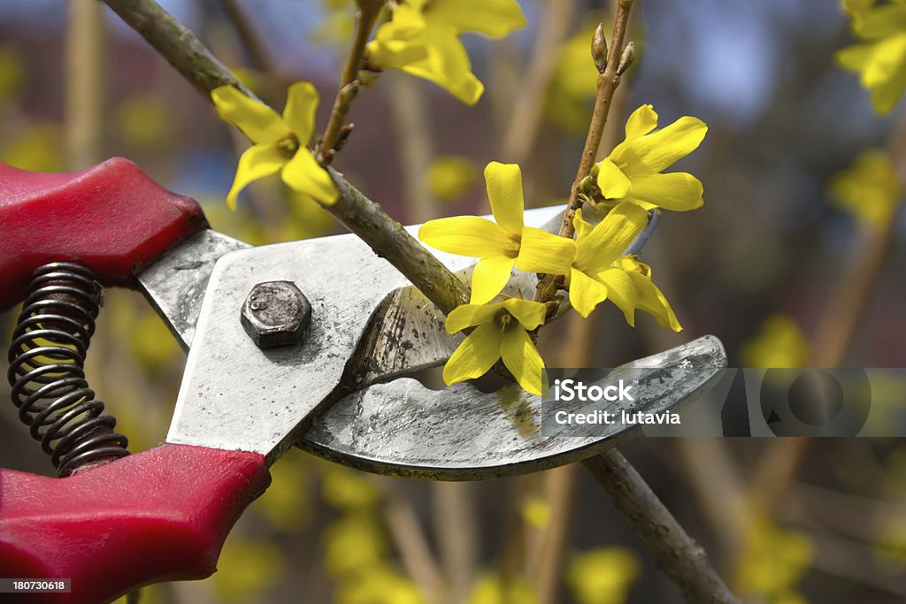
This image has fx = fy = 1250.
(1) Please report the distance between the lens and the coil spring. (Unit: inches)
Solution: About 8.8 inches
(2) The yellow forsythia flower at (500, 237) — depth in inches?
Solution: About 8.0 inches
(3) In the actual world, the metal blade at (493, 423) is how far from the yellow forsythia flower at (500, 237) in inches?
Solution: About 1.4 inches
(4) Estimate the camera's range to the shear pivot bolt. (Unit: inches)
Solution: About 9.1 inches
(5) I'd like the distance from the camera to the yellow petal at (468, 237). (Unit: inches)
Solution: About 7.9 inches
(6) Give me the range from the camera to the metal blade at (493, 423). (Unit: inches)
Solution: About 8.6 inches
